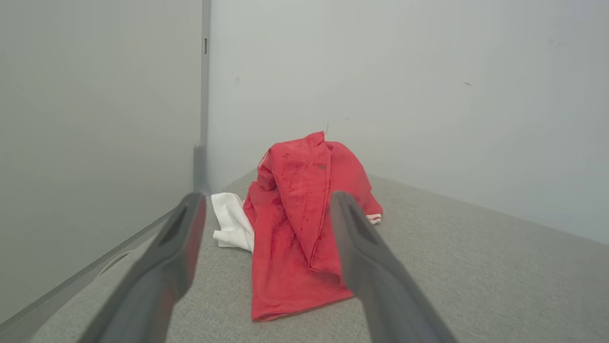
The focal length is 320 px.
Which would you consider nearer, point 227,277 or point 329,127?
point 227,277

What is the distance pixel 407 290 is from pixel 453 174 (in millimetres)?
665

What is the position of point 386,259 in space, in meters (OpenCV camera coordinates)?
(0.019, 0.021, 0.076)

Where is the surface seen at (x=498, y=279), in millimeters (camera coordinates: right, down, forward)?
(198, 111, 334)

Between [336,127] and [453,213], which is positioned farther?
[336,127]

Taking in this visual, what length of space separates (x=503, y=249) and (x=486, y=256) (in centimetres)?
3.8

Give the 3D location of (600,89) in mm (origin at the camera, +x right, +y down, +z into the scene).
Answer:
(482, -134, 537)

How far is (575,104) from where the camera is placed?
557mm

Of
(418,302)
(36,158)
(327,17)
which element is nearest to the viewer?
(418,302)

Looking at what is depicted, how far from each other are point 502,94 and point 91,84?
2.422 ft

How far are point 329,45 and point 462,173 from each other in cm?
38.1

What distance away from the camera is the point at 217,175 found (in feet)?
3.109

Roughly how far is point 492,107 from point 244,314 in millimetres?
576

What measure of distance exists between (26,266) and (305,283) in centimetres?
55.1

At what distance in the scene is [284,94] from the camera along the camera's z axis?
767 millimetres

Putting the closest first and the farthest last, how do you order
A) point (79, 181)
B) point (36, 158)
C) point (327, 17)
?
point (36, 158) < point (79, 181) < point (327, 17)

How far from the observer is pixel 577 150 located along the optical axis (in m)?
0.576

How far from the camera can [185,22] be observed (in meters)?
0.706

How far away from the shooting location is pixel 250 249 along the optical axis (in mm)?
327

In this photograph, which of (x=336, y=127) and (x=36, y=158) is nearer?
(x=36, y=158)

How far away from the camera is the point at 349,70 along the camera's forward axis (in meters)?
0.689

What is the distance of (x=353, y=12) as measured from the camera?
647 millimetres

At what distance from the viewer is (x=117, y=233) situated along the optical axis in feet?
2.299
